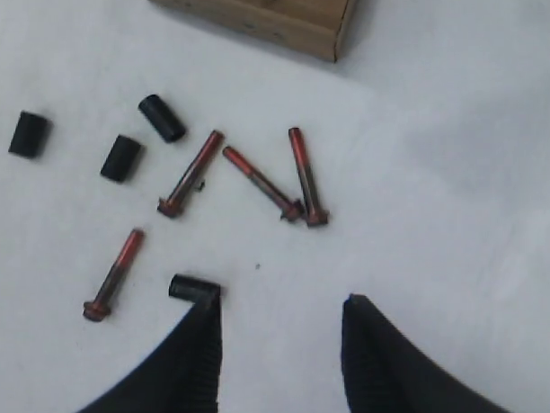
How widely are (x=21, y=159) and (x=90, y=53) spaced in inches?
3.92

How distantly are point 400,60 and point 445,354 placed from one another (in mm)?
210

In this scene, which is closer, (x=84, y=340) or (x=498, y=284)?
(x=498, y=284)

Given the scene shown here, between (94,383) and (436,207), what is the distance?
29.1 cm

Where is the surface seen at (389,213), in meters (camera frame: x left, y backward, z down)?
(-0.082, -0.316, 0.005)

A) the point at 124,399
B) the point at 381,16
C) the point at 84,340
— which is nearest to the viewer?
the point at 124,399

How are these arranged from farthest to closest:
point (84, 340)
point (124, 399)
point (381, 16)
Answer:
point (84, 340) > point (381, 16) > point (124, 399)

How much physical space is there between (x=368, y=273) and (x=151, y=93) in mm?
210

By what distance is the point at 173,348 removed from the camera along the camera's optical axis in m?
0.090

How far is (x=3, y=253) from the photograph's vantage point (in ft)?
1.164

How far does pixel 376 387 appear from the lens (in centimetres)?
8.6

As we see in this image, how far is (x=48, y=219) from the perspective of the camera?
1.144 ft

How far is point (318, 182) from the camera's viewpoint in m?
0.321

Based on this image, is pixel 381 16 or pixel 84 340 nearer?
pixel 381 16

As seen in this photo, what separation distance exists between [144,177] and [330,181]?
5.57 inches

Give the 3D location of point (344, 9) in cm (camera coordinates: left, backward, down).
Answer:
(-4.3, -26.8, -12.1)

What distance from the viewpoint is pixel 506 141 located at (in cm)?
30.4

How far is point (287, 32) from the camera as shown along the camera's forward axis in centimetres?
28.2

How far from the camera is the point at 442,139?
30.9 centimetres

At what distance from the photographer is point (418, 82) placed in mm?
309

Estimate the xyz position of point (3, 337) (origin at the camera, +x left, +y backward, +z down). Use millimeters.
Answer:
(216, -358, 104)

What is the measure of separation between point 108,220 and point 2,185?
0.300 ft
